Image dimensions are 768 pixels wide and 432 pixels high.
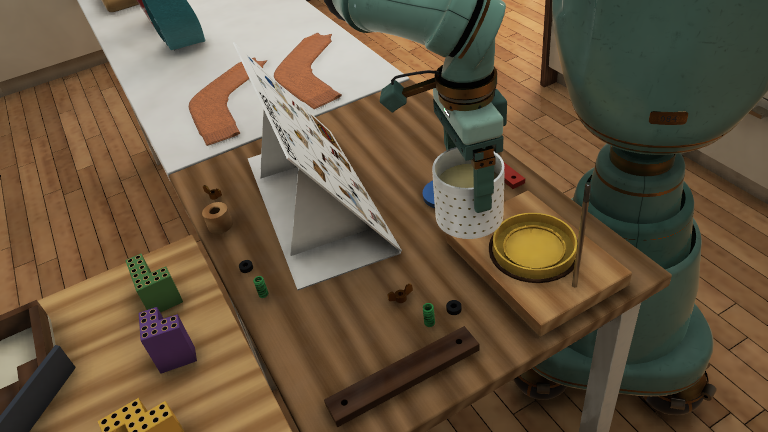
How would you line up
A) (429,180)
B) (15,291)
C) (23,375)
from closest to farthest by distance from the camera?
(23,375)
(429,180)
(15,291)

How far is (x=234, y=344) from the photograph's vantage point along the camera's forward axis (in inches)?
38.00

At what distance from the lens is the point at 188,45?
180.8 cm

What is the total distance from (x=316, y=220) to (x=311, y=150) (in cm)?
12.2

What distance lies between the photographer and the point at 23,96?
3406 mm

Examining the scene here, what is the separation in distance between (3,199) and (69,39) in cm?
111.2

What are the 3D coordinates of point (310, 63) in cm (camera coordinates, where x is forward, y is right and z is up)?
(165.4, -19.4, 40.3)

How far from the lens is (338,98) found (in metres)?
1.512

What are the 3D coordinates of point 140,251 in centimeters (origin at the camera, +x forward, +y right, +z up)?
(235.8, -91.7, -13.4)

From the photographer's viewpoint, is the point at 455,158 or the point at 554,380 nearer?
the point at 455,158

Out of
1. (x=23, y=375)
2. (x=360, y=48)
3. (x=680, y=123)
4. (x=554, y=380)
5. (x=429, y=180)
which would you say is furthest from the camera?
(x=360, y=48)

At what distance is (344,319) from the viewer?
1003mm

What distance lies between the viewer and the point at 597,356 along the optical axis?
116.4 centimetres

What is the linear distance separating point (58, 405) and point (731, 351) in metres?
1.686

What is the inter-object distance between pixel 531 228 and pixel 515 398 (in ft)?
2.749

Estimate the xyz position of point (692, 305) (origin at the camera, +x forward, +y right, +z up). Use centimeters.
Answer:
(143.7, 70.8, -20.5)

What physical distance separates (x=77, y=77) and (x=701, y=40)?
11.151ft

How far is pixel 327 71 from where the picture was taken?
1618 millimetres

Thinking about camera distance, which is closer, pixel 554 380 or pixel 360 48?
pixel 554 380

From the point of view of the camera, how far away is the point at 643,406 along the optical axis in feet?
5.481

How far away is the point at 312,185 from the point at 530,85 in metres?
2.111

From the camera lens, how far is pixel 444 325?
972mm

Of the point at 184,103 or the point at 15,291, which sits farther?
the point at 15,291
